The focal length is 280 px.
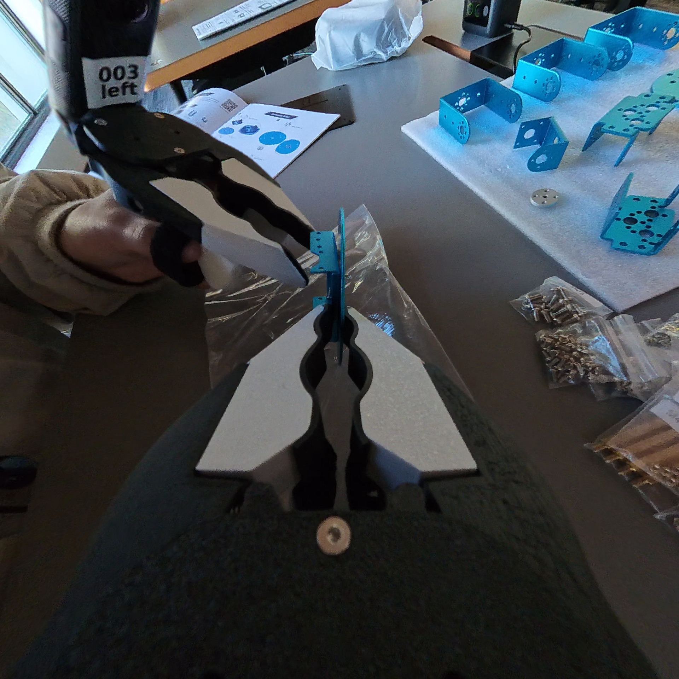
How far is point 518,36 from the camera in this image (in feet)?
1.323

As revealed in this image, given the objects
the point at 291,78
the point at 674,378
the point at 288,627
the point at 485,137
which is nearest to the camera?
the point at 288,627

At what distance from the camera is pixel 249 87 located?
553 mm

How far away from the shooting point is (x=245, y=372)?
3.62 inches

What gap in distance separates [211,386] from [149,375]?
0.222ft

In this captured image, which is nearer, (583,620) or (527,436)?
(583,620)

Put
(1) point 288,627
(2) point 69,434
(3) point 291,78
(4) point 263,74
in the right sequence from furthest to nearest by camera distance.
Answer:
(4) point 263,74, (3) point 291,78, (2) point 69,434, (1) point 288,627

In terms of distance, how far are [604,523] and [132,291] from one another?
410 millimetres

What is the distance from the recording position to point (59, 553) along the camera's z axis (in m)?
0.192

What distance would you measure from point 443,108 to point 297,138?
0.647 feet

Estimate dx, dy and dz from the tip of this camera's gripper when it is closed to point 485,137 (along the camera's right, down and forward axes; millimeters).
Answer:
(154, -198, 148)

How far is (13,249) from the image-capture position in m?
0.252

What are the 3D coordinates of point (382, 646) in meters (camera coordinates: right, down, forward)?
(0.006, 0.041, 0.038)

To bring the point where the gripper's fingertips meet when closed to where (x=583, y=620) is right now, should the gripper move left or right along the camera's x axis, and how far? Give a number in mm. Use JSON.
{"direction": "right", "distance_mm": 38}

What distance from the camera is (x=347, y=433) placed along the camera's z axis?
0.615ft

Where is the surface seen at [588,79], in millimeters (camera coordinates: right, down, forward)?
(270, -281, 308)

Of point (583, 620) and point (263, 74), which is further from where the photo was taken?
point (263, 74)

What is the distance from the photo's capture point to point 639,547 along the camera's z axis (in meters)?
0.131

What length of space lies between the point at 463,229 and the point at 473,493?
0.802 ft

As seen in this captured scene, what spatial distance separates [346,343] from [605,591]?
0.525 feet

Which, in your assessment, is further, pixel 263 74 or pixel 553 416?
pixel 263 74

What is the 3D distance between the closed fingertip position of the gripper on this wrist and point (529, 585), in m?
0.124

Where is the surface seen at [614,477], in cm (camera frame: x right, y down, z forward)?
(14.1, 7.1, 14.6)

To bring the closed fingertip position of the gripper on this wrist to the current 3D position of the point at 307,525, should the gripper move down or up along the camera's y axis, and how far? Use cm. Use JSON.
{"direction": "down", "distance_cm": 4.8}

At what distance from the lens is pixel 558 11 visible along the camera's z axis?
0.412 m

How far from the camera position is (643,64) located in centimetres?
29.9

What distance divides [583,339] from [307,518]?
202mm
